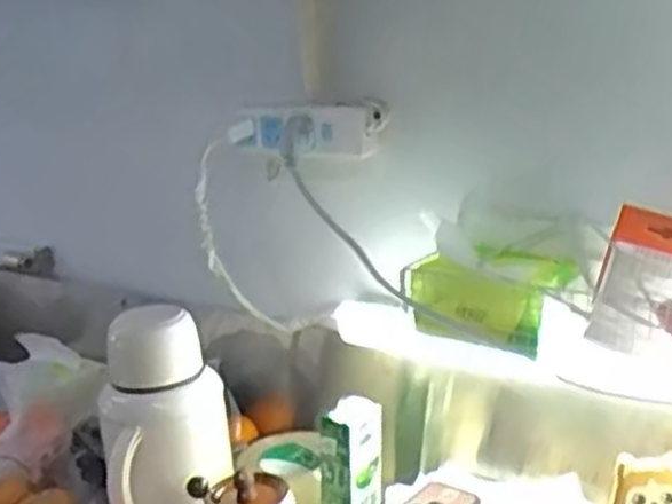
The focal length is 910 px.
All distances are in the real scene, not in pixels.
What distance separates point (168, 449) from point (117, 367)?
9.8 cm

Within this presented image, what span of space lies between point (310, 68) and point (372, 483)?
1.423ft

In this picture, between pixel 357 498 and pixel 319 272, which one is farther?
pixel 319 272

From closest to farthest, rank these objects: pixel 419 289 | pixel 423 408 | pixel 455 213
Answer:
pixel 419 289 → pixel 455 213 → pixel 423 408

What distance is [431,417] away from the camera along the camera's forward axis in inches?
40.20

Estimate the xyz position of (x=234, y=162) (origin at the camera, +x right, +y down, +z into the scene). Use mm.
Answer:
(-112, -99, 1010)

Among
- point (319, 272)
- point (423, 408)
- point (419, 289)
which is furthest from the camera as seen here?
point (319, 272)

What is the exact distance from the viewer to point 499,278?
2.565 feet

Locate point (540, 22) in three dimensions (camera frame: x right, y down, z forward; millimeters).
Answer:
(187, -210, 830)

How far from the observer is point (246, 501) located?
84.8cm

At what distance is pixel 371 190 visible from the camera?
0.934 m

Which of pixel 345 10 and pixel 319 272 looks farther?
pixel 319 272

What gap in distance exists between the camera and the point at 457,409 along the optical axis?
103.7 centimetres

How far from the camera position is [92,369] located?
122.6 cm

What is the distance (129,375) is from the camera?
35.90 inches

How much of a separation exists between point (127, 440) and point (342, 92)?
410mm

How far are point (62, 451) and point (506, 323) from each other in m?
0.585

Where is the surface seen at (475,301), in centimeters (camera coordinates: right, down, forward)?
(12.1, 4.3, 79.0)

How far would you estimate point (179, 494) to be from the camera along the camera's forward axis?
926 mm

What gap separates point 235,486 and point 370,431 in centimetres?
15.3

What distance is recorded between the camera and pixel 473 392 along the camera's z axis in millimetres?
1031

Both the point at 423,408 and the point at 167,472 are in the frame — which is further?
the point at 423,408

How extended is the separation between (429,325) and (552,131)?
0.218 meters
